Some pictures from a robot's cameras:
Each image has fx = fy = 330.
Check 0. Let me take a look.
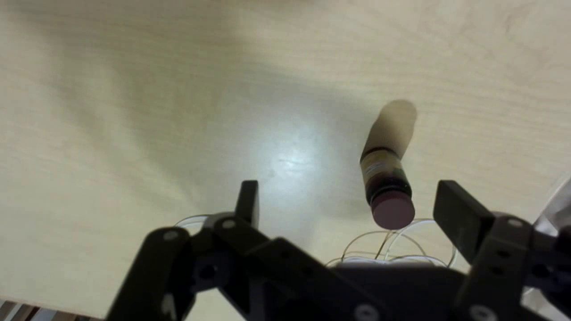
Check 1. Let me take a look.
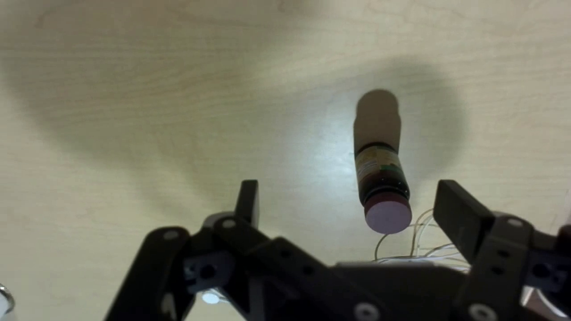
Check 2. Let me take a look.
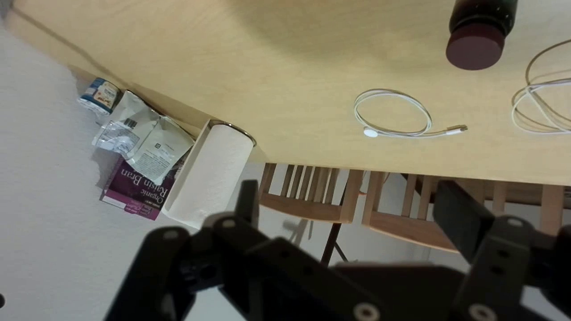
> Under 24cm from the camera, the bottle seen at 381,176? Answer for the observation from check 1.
No.
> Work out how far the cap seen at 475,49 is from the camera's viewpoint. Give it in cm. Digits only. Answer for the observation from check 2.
26.0
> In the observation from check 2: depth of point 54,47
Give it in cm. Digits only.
80.7
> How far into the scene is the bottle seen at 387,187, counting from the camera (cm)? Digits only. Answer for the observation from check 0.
33.0
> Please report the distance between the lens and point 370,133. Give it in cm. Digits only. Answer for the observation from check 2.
64.6
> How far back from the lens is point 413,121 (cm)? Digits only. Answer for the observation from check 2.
56.2
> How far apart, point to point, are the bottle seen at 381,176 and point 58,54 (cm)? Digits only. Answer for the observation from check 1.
34.9
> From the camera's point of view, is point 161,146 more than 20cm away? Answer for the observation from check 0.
Yes.
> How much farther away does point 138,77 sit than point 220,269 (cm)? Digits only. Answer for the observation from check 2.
68.9
